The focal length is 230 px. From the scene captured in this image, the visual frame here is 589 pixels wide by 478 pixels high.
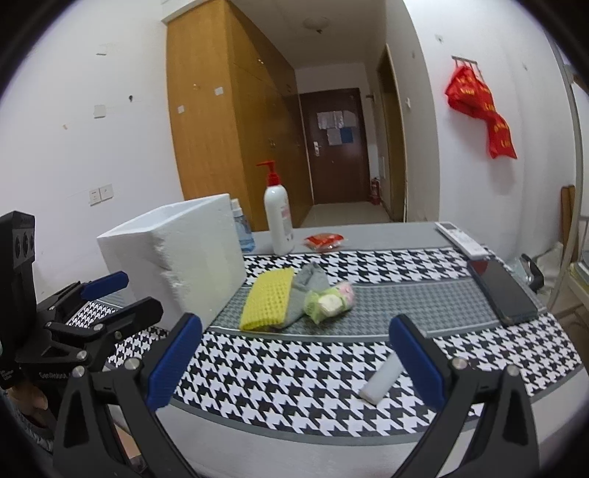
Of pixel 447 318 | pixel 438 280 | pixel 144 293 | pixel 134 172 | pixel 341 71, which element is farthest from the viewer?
pixel 341 71

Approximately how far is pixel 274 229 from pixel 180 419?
37.7 cm

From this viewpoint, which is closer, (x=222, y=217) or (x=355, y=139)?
(x=222, y=217)

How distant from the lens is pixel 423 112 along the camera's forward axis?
111.2cm

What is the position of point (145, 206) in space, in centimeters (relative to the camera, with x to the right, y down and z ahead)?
(-100.6, -29.6, 126.1)

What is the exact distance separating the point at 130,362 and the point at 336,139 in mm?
3978

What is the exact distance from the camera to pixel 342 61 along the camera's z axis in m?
2.718

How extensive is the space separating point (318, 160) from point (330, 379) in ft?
12.763

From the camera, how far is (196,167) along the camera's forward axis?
4.990 ft

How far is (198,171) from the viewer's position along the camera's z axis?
153.3 cm

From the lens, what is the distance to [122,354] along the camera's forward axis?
0.239 meters

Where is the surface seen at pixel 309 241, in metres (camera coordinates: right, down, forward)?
(0.032, -0.019, 0.505)

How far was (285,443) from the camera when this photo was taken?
0.138m

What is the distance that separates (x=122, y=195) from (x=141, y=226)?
43.52 inches

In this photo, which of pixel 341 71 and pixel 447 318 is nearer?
pixel 447 318

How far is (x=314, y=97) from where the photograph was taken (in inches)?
126.41

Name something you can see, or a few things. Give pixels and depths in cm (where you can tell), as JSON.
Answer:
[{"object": "grey sock", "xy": [306, 287]}, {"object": "dark phone", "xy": [503, 294]}, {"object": "small blue spray bottle", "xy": [241, 230]}, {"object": "red packet", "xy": [326, 241], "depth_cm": 46.2}, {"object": "white foam stick", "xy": [381, 381], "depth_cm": 17.3}, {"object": "remote", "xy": [460, 237], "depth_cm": 39.0}]

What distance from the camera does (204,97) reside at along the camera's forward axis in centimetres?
126.6
